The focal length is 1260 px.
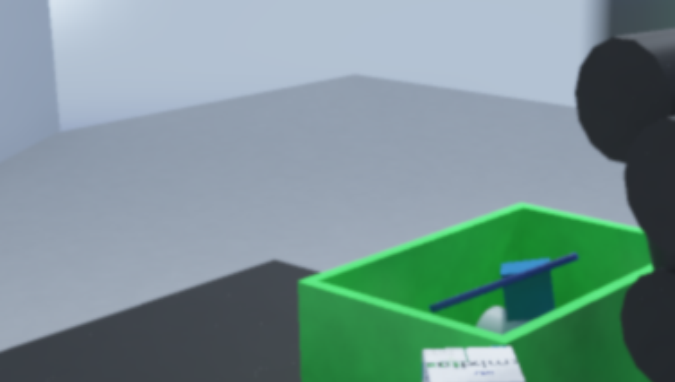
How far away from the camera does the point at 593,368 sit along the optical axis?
1217mm

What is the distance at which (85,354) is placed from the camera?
61.14 inches

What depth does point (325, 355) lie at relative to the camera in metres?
1.267

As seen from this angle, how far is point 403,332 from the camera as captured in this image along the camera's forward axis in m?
1.184

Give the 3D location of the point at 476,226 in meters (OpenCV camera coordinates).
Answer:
(0.161, 0.042, 1.454)

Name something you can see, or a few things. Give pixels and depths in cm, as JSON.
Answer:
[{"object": "block", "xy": [528, 293], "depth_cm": 133.2}]

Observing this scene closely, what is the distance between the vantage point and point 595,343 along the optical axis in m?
1.212

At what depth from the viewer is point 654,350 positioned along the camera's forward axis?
1.073m

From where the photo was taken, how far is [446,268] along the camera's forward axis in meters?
1.425

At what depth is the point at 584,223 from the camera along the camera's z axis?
4.784 ft
